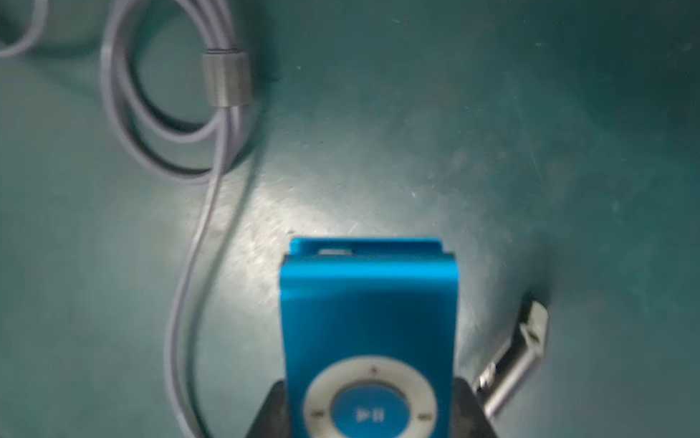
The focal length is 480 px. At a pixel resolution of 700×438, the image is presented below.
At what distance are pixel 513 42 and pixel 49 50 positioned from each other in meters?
0.233

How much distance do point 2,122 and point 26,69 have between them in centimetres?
3.4

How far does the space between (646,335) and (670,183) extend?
0.184 ft

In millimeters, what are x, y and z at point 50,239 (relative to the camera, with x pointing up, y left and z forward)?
(-9, 163, 274)

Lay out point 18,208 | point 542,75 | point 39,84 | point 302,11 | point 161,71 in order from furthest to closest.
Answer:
1. point 18,208
2. point 39,84
3. point 161,71
4. point 302,11
5. point 542,75

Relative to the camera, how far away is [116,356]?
277mm

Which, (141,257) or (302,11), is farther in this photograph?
(141,257)

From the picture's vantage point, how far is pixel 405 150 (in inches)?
8.04

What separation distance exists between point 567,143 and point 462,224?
51 mm

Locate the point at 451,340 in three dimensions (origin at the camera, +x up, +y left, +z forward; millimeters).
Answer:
(-18, -17, 81)

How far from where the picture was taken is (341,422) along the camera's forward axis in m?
0.087

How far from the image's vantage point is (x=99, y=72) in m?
0.242

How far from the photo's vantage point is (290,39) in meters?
0.208

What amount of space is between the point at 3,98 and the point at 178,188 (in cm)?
11.7

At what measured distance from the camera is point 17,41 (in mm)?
253

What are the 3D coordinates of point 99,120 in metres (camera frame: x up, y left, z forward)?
(0.049, 0.128, 0.248)

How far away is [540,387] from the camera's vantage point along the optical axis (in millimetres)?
210

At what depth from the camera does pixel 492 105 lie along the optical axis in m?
0.189

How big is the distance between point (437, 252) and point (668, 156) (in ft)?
0.470

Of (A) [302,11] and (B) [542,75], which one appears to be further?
(A) [302,11]

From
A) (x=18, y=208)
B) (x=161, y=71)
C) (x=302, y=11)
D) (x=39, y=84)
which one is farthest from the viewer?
(x=18, y=208)

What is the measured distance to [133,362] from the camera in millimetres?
274

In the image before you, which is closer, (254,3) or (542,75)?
(542,75)
